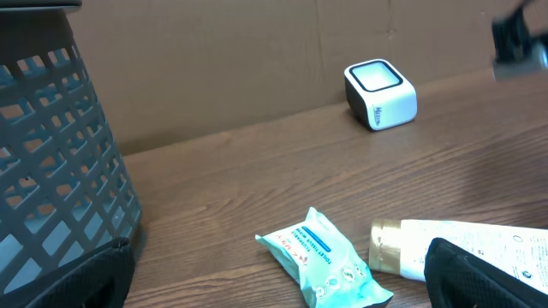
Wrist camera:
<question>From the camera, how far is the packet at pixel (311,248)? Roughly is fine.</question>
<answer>26 cm</answer>
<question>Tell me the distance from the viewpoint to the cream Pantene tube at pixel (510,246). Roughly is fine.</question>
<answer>20 cm</answer>
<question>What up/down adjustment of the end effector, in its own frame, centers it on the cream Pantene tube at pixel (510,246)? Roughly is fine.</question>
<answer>8 cm down</answer>
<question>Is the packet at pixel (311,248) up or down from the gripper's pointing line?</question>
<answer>Down</answer>
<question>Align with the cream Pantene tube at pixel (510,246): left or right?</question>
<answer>Right</answer>
